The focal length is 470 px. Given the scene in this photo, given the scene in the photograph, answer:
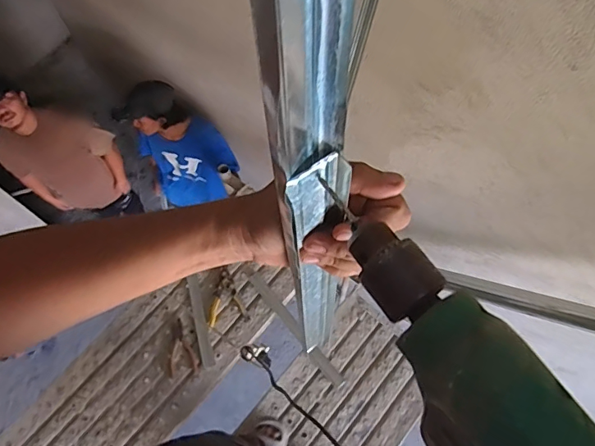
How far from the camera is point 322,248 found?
31.2cm

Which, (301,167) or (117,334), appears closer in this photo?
(301,167)

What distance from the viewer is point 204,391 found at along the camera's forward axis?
1492 millimetres

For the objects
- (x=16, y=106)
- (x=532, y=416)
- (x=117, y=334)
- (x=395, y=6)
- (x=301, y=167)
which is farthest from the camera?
(x=16, y=106)

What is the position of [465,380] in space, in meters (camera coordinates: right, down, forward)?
(0.067, 0.063, 0.186)

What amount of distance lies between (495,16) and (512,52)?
88 millimetres

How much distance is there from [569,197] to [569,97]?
37.2 cm

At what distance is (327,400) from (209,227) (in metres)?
1.278

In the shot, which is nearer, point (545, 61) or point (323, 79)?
point (323, 79)

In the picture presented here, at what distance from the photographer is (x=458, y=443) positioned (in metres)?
0.195

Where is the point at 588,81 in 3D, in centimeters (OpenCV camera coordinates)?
(59.9, -29.1, 96.5)

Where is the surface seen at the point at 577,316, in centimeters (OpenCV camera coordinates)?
(95.0, 31.6, 159.2)

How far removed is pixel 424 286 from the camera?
21.0cm

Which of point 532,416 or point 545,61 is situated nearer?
point 532,416

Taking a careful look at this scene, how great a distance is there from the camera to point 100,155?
2.590 metres

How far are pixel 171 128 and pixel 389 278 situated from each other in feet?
7.181

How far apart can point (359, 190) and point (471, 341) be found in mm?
134

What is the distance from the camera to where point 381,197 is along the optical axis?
302 millimetres

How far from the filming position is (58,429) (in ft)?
4.832

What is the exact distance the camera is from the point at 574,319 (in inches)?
63.12

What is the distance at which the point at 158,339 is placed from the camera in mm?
1547

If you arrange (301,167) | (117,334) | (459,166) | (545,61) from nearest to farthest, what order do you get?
1. (301,167)
2. (545,61)
3. (459,166)
4. (117,334)

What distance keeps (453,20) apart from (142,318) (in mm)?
1282
